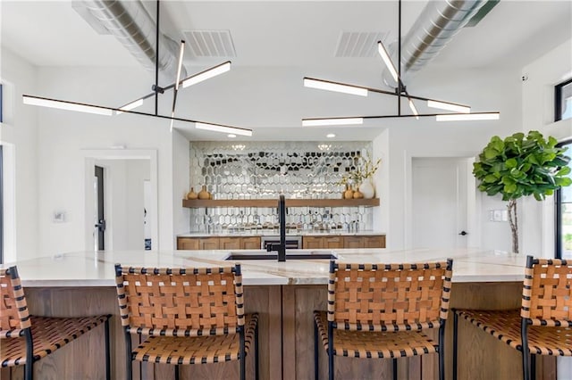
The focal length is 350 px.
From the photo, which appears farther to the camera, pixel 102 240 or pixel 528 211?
pixel 102 240

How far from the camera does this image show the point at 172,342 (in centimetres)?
165

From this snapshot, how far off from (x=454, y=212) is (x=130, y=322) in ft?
14.4

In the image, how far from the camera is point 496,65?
14.2ft

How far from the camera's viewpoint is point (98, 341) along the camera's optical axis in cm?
198

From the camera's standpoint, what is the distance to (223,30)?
11.1 ft

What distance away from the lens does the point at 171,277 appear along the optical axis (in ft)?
4.84

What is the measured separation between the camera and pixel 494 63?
4.28 meters

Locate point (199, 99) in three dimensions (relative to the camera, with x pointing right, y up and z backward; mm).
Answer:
(-1096, 1153, -4457)

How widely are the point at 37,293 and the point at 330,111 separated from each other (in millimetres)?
3542

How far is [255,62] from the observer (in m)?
4.28

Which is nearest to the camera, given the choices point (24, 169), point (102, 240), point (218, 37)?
point (218, 37)

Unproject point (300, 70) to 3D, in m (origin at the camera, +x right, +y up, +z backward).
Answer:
(0.19, 1.51, -4.44)

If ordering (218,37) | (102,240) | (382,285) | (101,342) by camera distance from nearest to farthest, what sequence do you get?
(382,285) < (101,342) < (218,37) < (102,240)

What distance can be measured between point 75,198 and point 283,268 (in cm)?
361

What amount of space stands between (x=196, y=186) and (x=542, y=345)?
4488 mm

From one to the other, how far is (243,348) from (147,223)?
7748 millimetres

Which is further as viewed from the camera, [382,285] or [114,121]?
[114,121]

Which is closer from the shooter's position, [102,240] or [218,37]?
[218,37]

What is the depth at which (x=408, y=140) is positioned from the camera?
4.53 metres

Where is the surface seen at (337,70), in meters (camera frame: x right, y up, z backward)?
(0.65, 1.52, -4.44)

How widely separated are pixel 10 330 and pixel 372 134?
14.2 feet

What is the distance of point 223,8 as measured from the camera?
3.01 m
